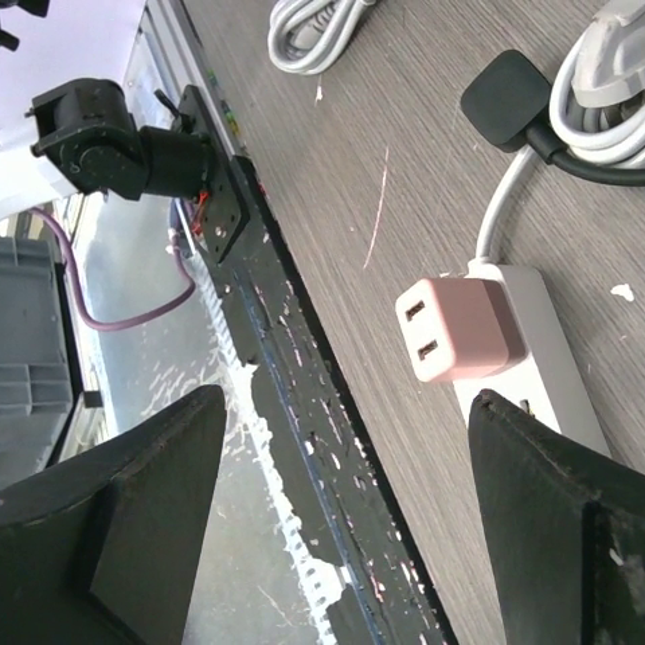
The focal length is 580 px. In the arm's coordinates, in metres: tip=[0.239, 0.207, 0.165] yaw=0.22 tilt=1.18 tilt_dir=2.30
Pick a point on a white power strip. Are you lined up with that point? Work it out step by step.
White power strip: pixel (538, 383)
Spot straight below the gripper: (624, 385)
Offset right in the image ~ -0.024 m
Offset up in the image ~ 0.001 m
Image right, in the arm's axes = (cos(yaw), sin(yaw)) = (cos(0.22), sin(0.22)) = (0.976, 0.218)
Image up, in the arm's axes = (-sin(yaw), cos(yaw)) = (-0.218, 0.976)
Move = offset right * image right + offset up * image up = -0.024 * (0.976, 0.218) + 0.001 * (-0.218, 0.976) = (-0.024, -0.004) m
New position = tip + move = (0.239, 0.207) + (-0.024, -0.004) = (0.215, 0.203) m
Length of the move = sqrt((-0.024)**2 + (-0.004)**2) = 0.024 m
Lined up (within 0.02 m)? 0.024 >= 0.02, so no
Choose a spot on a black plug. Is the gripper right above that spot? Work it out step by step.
Black plug: pixel (505, 97)
Spot straight below the gripper: (624, 385)
Offset right in the image ~ -0.030 m
Offset up in the image ~ 0.127 m
Image right, in the arm's axes = (cos(yaw), sin(yaw)) = (cos(0.22), sin(0.22)) = (0.976, 0.218)
Image up, in the arm's axes = (-sin(yaw), cos(yaw)) = (-0.218, 0.976)
Move = offset right * image right + offset up * image up = -0.030 * (0.976, 0.218) + 0.127 * (-0.218, 0.976) = (-0.057, 0.117) m
New position = tip + move = (0.239, 0.207) + (-0.057, 0.117) = (0.182, 0.324) m
Length of the move = sqrt((-0.057)**2 + 0.117**2) = 0.130 m
Lined up (within 0.02 m)? 0.130 >= 0.02, so no
